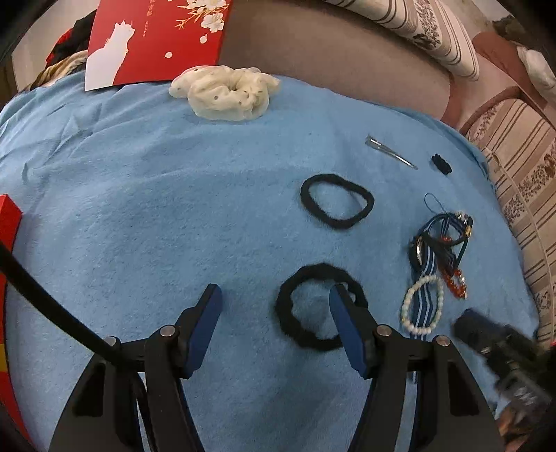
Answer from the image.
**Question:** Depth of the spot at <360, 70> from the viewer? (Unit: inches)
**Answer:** 12.2 in from the camera.

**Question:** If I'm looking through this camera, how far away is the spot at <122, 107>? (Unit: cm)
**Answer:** 17.9 cm or so.

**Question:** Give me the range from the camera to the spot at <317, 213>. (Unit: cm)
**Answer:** 14.6 cm, roughly.

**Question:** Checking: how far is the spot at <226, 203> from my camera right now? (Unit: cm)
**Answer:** Roughly 14.2 cm from the viewpoint.

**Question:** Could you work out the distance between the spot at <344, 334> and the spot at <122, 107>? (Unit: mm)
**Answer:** Around 315 mm.

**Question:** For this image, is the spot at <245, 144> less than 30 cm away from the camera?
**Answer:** Yes

